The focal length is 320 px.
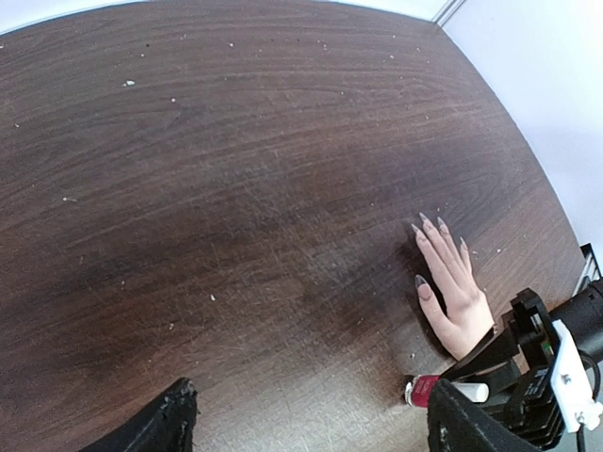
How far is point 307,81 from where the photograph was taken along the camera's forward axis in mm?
363

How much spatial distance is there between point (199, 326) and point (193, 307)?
15 millimetres

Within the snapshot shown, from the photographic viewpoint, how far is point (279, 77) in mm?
347

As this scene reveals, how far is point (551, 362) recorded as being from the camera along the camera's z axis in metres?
0.157

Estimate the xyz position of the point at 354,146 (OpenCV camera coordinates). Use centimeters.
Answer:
(5.1, -10.2, 35.1)

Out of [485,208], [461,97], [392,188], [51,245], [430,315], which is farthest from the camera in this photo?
[461,97]

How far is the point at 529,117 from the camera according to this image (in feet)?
1.994

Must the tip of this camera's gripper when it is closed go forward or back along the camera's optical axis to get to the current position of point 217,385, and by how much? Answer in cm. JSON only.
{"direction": "forward", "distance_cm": 11.9}

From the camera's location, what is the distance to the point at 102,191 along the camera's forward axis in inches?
8.87

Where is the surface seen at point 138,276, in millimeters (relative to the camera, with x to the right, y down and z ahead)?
(-130, 31, 217)

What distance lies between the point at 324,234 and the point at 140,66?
0.271 meters

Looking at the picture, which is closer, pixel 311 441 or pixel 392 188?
pixel 311 441

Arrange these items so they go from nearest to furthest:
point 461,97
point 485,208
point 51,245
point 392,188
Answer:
point 51,245
point 392,188
point 485,208
point 461,97

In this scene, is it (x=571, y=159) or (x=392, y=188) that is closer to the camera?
(x=392, y=188)

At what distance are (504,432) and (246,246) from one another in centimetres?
22.9

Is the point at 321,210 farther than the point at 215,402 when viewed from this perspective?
Yes

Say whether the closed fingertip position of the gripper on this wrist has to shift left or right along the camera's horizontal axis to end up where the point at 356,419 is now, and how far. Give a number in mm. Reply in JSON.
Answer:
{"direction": "right", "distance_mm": 39}

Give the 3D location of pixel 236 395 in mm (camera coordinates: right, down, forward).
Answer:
(-55, 120, 215)

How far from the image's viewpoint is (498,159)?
1.621 ft

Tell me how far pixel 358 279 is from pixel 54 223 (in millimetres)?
273

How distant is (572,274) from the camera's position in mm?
492

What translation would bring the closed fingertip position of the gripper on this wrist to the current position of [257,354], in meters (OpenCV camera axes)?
(-0.042, 0.039, 0.139)

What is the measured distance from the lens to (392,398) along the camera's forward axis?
0.260 metres

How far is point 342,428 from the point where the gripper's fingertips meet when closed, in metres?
0.181

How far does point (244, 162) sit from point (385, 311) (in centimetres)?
19.4

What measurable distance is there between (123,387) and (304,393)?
0.140m

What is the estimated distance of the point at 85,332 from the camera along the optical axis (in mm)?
186
